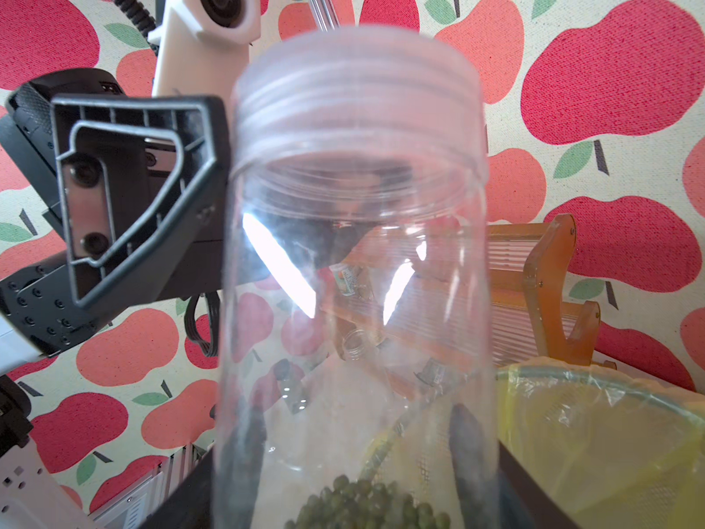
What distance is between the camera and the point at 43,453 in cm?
63.4

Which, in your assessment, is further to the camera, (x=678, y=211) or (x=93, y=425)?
(x=93, y=425)

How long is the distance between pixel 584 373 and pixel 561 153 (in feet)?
1.122

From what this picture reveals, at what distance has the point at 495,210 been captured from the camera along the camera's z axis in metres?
0.560

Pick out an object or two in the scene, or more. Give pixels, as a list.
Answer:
- frosted lid (359,91)
- clear jar (359,229)

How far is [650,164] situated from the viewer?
13.57 inches

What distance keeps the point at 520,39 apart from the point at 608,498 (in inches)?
18.78

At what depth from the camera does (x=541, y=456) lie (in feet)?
0.728

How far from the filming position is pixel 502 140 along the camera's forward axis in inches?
18.94

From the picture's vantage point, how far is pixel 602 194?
1.314 feet

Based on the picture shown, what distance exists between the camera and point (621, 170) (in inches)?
14.62

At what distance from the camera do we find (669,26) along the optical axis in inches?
11.21

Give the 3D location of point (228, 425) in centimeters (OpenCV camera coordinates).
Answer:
(-2.6, 3.1, 6.3)

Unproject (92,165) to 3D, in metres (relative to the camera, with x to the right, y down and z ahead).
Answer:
(-0.065, -0.023, 0.074)

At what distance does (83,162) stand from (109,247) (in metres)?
0.020

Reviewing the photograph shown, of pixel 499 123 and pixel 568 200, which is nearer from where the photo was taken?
pixel 568 200

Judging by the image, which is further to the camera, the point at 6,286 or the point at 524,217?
the point at 524,217

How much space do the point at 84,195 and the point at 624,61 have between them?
48.6 cm
